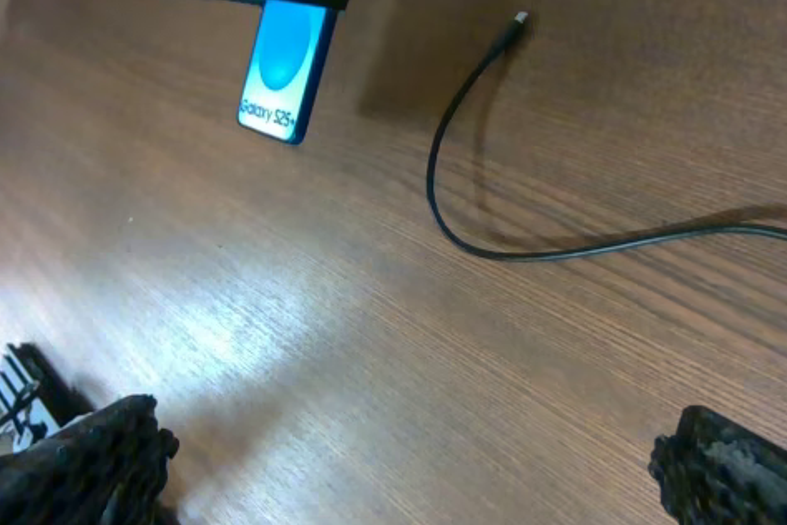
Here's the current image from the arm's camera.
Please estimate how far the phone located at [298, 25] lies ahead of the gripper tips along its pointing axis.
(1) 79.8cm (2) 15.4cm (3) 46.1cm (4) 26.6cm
4
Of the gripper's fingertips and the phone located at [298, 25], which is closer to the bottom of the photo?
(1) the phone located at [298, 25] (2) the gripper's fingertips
2
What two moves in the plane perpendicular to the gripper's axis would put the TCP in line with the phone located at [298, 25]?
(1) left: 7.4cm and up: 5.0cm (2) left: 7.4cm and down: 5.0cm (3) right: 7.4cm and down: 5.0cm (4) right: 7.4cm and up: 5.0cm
1
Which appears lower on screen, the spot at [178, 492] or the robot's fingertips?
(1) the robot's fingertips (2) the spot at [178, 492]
2
